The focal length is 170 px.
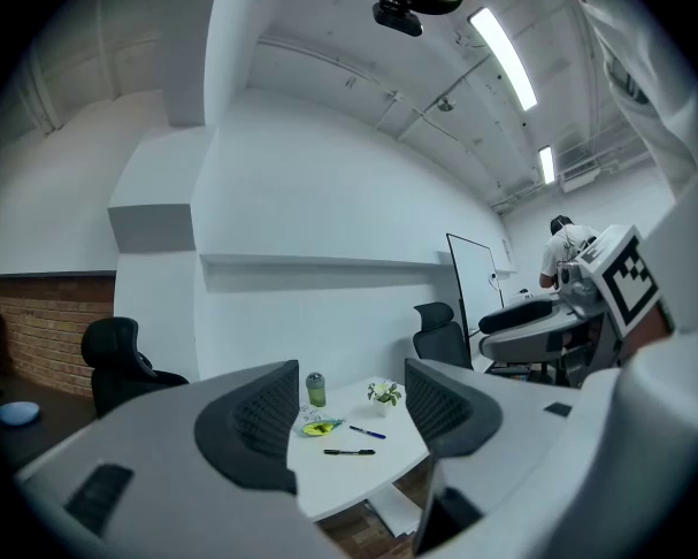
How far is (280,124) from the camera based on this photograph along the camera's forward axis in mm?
988

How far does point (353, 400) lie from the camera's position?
2.364 ft

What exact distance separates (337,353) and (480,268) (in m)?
1.699

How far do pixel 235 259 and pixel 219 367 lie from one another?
0.543m

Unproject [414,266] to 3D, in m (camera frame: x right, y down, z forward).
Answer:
(0.564, -0.113, 1.433)

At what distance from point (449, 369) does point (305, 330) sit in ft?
3.134

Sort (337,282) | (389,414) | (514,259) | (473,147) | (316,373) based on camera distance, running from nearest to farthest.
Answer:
(389,414), (316,373), (337,282), (473,147), (514,259)

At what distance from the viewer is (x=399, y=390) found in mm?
742

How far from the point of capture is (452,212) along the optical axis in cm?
195.7

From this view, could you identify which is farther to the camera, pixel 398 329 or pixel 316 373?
pixel 398 329

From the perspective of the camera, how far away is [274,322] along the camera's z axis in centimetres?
87.7

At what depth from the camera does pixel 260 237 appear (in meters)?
0.781

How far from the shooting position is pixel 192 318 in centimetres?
55.0

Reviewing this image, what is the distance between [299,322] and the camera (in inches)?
37.08

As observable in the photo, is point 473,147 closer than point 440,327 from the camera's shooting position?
No

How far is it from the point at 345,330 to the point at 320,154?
4.103 ft

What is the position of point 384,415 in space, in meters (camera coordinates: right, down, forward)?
(0.133, 0.522, 0.558)
